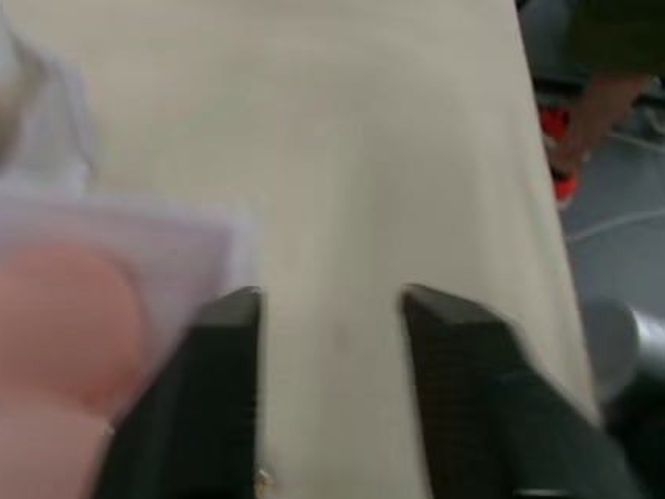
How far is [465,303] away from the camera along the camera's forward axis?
89 mm

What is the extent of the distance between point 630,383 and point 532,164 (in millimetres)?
167

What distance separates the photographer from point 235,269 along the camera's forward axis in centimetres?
18.1

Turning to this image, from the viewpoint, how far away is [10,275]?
0.584 feet

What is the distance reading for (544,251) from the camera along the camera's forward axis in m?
0.350

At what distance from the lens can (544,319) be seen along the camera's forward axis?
31.7cm

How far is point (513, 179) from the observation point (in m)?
0.385

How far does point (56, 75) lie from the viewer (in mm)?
278

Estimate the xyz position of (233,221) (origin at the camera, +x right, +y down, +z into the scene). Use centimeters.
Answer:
(-3.0, -0.9, 18.5)

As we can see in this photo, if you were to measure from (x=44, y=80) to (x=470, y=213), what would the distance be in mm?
235

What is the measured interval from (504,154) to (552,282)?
10.0cm

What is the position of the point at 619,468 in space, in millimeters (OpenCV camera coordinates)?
(29, 22, 64)

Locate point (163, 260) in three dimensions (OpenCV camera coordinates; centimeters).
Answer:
(-5.4, 0.3, 19.1)

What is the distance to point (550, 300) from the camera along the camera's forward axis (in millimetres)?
326

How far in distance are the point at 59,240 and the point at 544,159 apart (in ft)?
1.027

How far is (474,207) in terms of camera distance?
1.190 feet

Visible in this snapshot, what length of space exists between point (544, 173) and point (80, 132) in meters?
0.275
